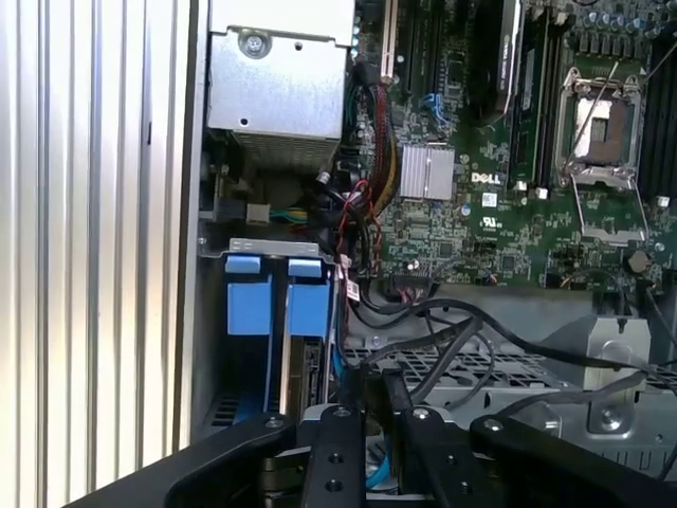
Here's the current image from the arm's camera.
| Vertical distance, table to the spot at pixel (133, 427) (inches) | 0.0 |
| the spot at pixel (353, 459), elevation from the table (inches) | 11.4 |
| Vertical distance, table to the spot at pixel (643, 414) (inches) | 4.9 |
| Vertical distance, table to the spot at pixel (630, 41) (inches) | 2.1 |
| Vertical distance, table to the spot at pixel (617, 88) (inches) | 2.0 |
